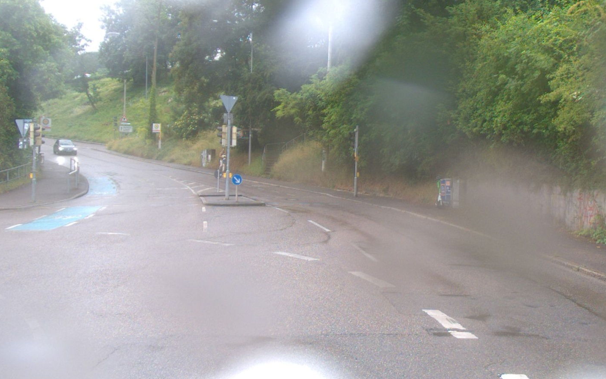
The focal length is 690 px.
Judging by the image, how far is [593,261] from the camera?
12235mm

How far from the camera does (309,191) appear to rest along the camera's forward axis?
37.6 metres

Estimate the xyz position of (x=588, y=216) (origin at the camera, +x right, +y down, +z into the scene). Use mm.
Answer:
(7246, 667, 17201)

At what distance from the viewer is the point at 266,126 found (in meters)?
54.8

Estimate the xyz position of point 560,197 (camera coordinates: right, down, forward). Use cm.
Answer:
(720, 22, 1895)

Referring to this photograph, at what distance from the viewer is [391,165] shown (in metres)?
33.9

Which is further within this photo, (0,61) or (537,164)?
(0,61)

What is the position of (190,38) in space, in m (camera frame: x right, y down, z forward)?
(-8.77, -11.23, 54.84)

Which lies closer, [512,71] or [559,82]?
[559,82]

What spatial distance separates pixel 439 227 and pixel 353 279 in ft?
31.2

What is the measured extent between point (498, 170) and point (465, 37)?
17.5ft

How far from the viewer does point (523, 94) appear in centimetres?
1945

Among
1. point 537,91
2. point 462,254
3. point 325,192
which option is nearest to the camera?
point 462,254

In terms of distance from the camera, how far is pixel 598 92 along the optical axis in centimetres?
1394

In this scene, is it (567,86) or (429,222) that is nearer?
(567,86)

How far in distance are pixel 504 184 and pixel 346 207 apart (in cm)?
749

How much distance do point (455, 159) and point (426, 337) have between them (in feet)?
68.0

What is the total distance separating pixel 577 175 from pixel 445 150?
9.57 metres

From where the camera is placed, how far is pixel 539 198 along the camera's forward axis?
20350mm

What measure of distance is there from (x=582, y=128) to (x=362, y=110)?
17868 mm

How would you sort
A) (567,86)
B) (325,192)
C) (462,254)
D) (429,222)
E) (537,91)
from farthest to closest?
(325,192) > (429,222) > (537,91) > (567,86) > (462,254)

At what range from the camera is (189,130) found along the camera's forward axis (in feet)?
224

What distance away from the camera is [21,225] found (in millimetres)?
20951
